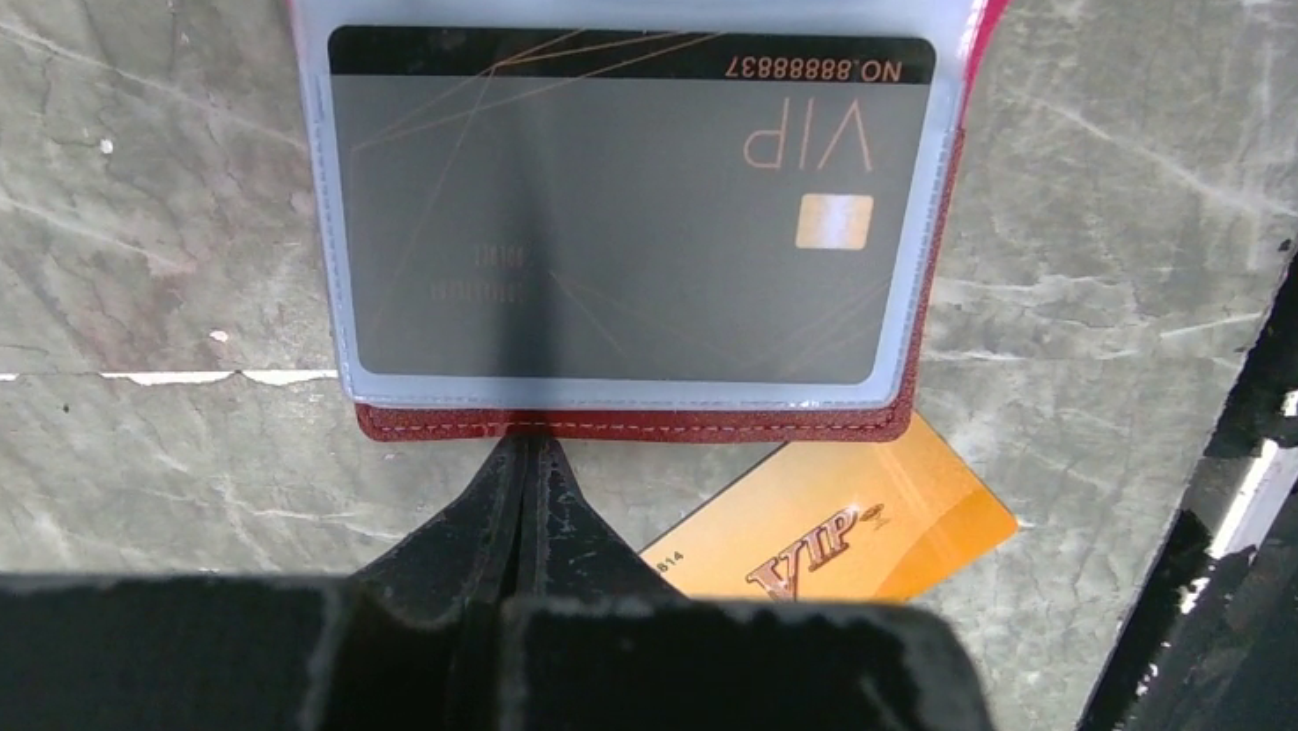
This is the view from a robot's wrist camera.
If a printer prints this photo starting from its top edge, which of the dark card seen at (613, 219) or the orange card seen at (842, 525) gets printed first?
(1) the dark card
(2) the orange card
(1) the dark card
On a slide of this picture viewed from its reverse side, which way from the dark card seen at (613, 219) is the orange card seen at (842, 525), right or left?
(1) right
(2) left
(2) left
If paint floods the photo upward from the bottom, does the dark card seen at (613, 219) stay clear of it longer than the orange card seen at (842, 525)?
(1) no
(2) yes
(2) yes
